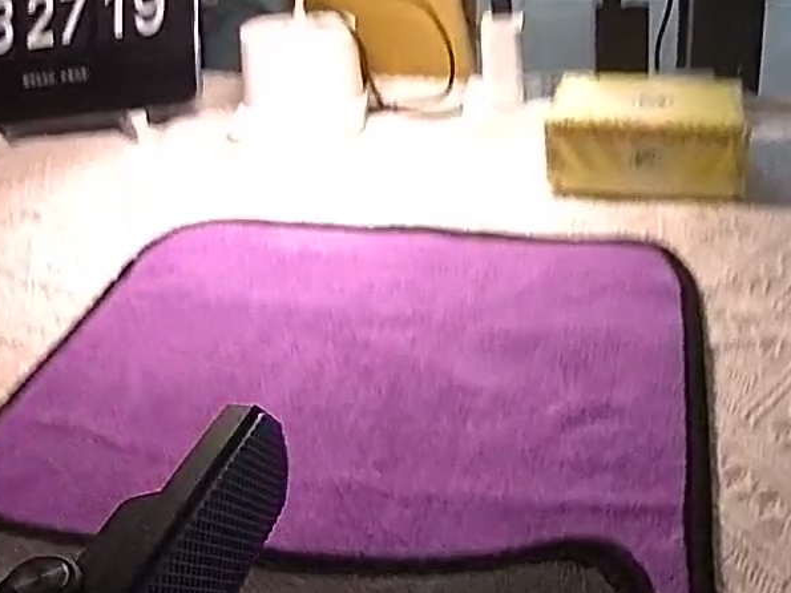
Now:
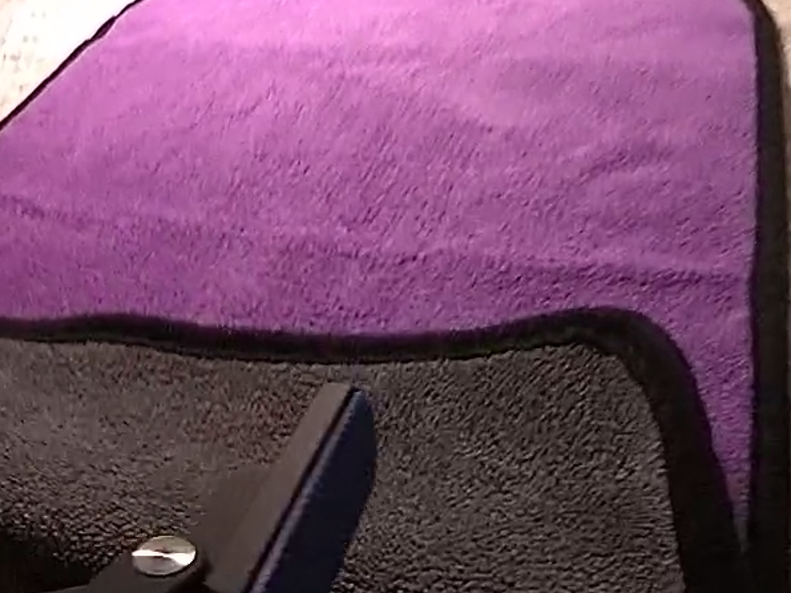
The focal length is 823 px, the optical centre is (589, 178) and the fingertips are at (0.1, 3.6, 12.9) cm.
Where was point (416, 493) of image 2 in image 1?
out of view
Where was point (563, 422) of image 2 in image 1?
out of view
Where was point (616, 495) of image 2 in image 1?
out of view
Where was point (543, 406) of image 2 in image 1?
out of view
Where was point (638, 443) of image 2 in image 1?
out of view
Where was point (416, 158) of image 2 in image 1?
[426, 415]
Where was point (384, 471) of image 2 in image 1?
out of view
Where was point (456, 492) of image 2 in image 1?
out of view
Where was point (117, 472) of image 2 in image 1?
out of view
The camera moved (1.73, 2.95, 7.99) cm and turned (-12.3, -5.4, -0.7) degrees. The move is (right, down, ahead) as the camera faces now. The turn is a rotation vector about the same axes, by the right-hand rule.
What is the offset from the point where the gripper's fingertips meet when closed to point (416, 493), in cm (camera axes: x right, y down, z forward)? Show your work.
In image 1: out of view, so can't triangulate
Depth ≈ 14.1 cm
Right of the camera ≈ -3.2 cm
Down from the camera ≈ 5.8 cm
From the fingertips = (right, down, depth) - fingertips = (-3.2, 5.8, 14.1) - (0.1, 3.6, 12.9) = (-3.3, 2.2, 1.2) cm
Between the fingers? no
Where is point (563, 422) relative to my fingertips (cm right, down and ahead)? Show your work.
In image 1: out of view, so can't triangulate
Depth ≈ 15.3 cm
Right of the camera ≈ -0.5 cm
Down from the camera ≈ 4.7 cm
From the fingertips = (right, down, depth) - fingertips = (-0.5, 4.7, 15.3) - (0.1, 3.6, 12.9) = (-0.6, 1.1, 2.4) cm
Between the fingers? no
